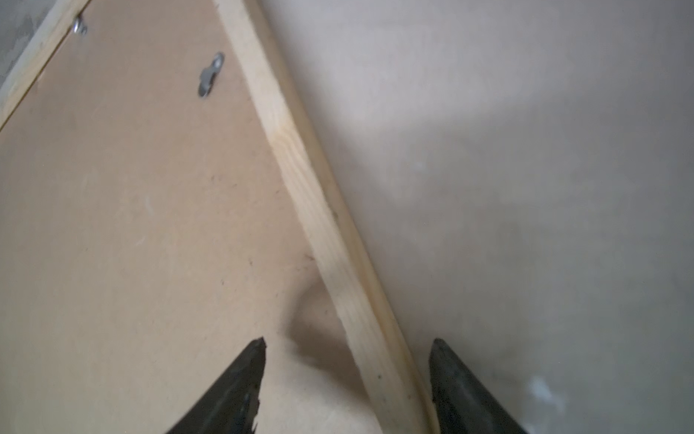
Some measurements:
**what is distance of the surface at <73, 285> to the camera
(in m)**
Looks like 0.180m.

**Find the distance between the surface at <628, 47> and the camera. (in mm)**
That's 79mm.

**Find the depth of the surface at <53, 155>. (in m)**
About 0.203m.

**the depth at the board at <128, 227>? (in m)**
It's roughly 0.158m from the lens.

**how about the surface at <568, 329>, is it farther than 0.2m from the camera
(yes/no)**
no

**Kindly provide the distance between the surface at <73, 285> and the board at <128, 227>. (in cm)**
That's roughly 7.5cm.

